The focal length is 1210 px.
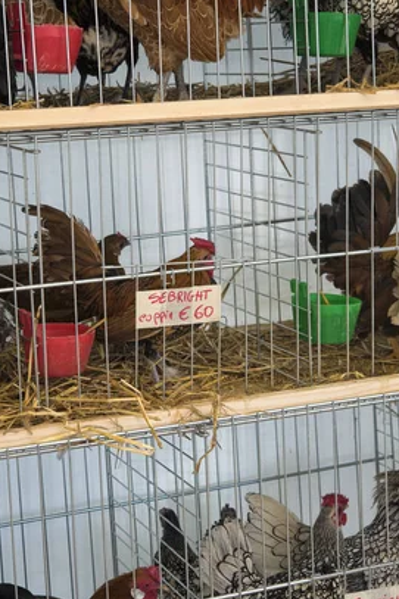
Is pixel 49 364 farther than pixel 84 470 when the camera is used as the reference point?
No

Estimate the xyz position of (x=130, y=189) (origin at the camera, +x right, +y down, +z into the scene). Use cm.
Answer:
(-13, -21, 234)

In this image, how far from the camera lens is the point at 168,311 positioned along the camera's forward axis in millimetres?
1969

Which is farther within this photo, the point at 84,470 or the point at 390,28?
the point at 84,470

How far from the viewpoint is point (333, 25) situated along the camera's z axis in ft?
6.76

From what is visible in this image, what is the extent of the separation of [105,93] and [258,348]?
547mm

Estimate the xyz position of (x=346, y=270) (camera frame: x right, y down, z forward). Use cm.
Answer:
(26, -5, 211)

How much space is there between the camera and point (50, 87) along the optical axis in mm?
2376

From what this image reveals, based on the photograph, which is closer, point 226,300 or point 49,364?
point 49,364

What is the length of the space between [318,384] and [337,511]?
0.36 metres

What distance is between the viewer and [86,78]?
88.8 inches

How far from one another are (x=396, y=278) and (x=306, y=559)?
1.89ft

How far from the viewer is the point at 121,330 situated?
204 cm

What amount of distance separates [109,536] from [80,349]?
0.80m

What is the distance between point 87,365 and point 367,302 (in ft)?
1.82

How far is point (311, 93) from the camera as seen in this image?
201cm

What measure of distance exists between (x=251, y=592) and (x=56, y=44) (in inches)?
39.6

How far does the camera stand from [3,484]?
8.33 feet

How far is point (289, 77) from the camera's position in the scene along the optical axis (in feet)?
7.84

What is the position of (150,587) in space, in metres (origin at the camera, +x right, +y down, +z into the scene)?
(-0.09, 0.52, 2.18)

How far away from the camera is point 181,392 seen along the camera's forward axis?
2019mm
